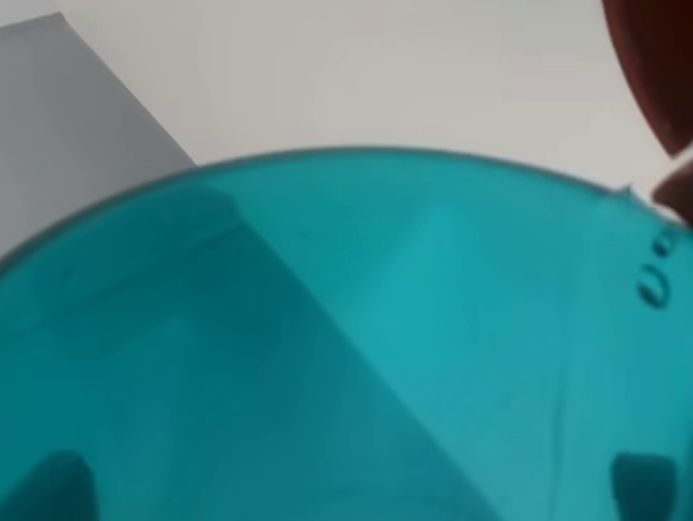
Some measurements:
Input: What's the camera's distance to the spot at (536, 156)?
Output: 28.9 centimetres
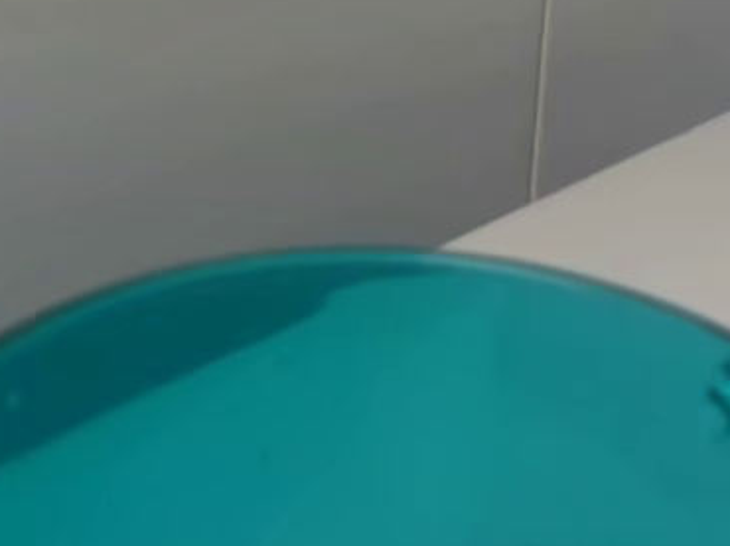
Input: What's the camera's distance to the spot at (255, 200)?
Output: 47.8 centimetres
